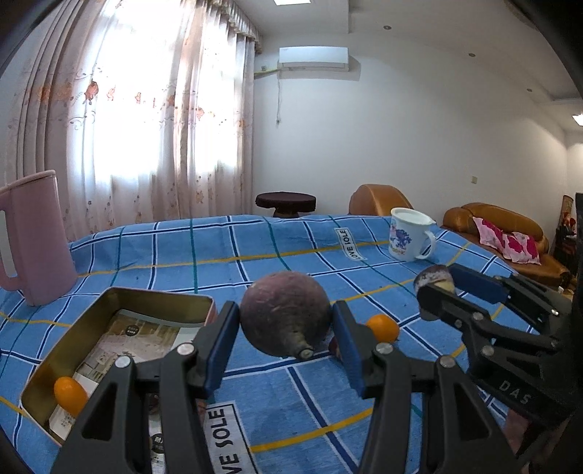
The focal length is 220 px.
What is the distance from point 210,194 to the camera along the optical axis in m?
1.77

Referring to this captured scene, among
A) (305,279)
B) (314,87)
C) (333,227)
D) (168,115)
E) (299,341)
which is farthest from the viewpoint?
(314,87)

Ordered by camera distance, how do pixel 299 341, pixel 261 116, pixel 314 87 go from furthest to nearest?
pixel 261 116 > pixel 314 87 > pixel 299 341

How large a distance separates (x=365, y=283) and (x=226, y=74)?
7.349 feet

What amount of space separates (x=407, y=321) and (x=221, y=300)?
247mm

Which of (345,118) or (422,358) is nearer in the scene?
(422,358)

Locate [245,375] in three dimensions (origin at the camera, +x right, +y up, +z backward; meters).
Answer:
(-0.037, -0.115, -0.179)

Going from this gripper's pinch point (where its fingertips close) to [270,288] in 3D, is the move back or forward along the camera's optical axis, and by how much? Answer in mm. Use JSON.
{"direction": "back", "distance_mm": 23}

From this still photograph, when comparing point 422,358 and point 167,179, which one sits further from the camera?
point 167,179

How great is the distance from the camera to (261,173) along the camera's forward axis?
254.3 centimetres

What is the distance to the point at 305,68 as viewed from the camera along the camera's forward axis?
196.9cm

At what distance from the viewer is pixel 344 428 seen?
0.13 metres

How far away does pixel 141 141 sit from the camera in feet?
3.18

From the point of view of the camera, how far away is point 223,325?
93 millimetres

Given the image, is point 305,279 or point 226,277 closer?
point 305,279

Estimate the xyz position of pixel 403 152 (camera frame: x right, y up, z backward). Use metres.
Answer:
(1.371, 1.118, -2.135)

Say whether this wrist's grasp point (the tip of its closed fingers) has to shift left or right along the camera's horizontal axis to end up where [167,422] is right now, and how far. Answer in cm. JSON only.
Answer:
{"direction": "left", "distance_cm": 3.2}

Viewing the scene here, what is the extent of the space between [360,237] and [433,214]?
2477mm

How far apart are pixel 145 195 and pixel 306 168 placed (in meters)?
1.82

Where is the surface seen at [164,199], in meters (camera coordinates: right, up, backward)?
(-0.766, 0.314, -1.243)

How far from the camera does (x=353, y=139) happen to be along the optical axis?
7.256ft

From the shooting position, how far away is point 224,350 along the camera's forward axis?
8.6 centimetres

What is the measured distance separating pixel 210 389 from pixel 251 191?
8.429 ft

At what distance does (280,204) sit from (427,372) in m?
2.07

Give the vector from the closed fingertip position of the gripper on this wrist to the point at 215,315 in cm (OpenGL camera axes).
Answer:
(-6.9, -3.1, -7.7)

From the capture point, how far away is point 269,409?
0.15 metres

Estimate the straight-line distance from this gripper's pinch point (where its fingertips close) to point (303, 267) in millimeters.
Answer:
259
